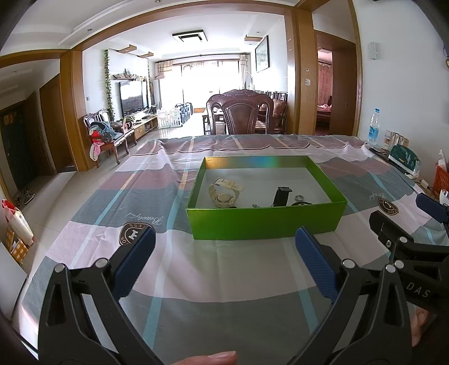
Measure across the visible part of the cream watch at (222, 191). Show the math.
Physical span ≈ 6.1 cm
Edge pixels: (210, 184), (236, 199)
Apparent span = √((236 − 210)² + (199 − 184)²) = 30 px
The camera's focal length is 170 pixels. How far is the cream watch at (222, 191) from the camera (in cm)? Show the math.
Depth = focal length × physical span ÷ apparent span = 170 × 6.1 ÷ 30 = 34.6 cm
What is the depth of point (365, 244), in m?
0.232
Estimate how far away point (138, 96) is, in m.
4.113
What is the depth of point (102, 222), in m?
0.319
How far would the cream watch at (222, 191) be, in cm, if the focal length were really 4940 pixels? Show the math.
Depth = focal length × physical span ÷ apparent span = 4940 × 6.1 ÷ 30 = 1004.5 cm
